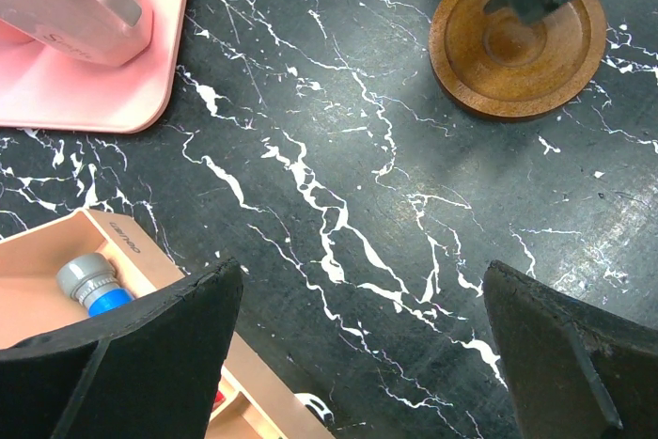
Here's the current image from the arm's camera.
Would a 40cm advance of the TCP along its approach vector fall short of the ringed brown coaster located at (x=511, y=67)? -> No.
Would a 6.9cm advance of the TCP along its approach vector fall short of the peach desk organizer located at (x=24, y=307)? -> No.
